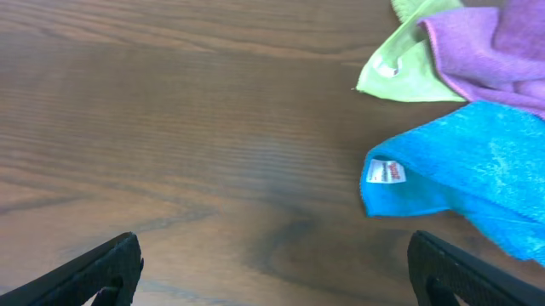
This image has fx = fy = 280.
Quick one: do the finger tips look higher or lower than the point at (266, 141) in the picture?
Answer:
lower
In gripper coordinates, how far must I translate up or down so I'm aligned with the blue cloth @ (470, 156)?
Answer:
2.8 cm down
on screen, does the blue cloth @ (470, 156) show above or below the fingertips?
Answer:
above
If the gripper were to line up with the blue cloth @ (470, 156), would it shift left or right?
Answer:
right
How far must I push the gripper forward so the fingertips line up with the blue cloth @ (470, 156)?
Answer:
approximately 13.6 cm
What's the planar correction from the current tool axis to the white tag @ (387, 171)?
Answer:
9.8 cm to the right, 4.1 cm down
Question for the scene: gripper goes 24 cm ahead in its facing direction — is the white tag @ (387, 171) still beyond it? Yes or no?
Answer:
no
